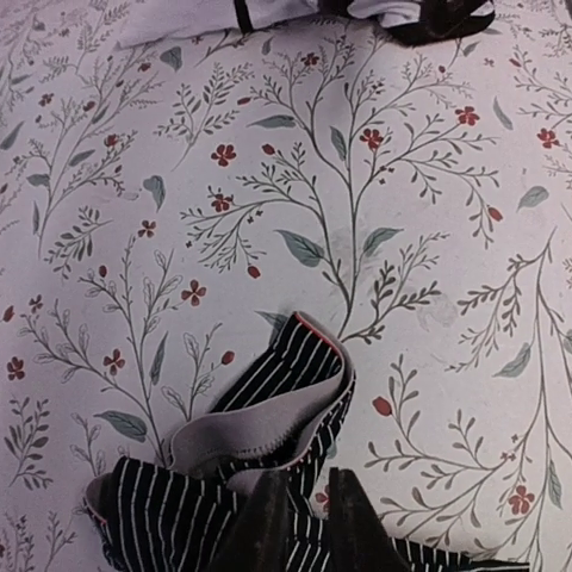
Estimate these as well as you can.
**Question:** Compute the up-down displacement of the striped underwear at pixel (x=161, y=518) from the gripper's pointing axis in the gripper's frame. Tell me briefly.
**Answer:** 6.0 cm down relative to the gripper axis.

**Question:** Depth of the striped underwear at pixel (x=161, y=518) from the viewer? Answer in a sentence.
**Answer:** I'd estimate 13.8 cm.

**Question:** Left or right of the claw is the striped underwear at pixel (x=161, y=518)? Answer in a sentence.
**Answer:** For the striped underwear at pixel (x=161, y=518), it's left.

